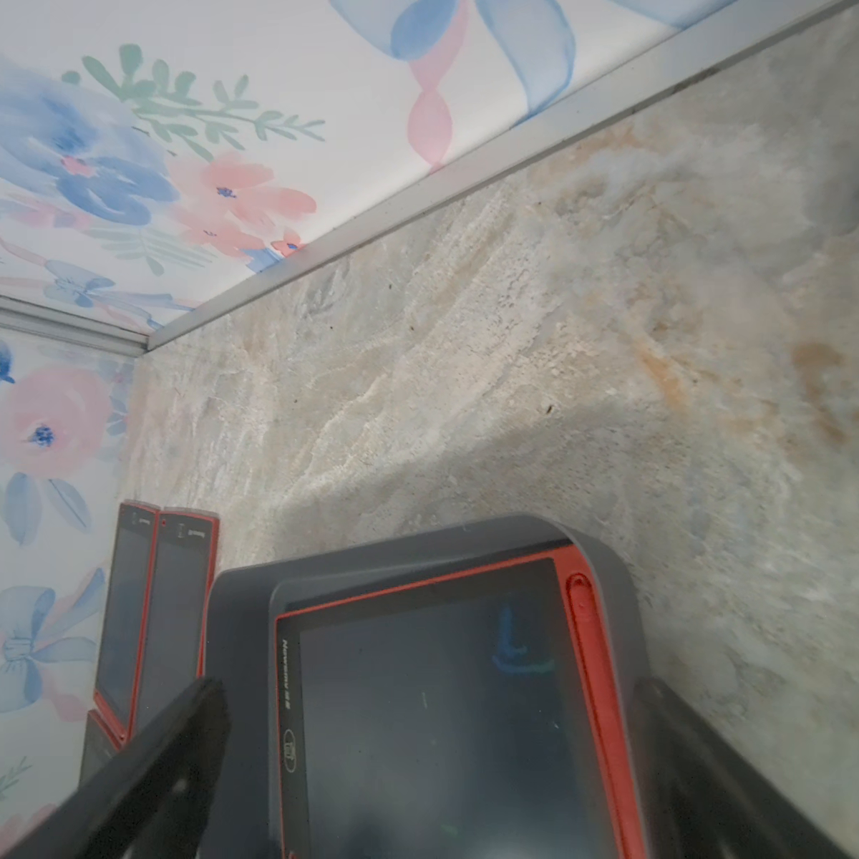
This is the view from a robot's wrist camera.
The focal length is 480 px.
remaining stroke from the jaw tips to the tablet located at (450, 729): 6.9cm
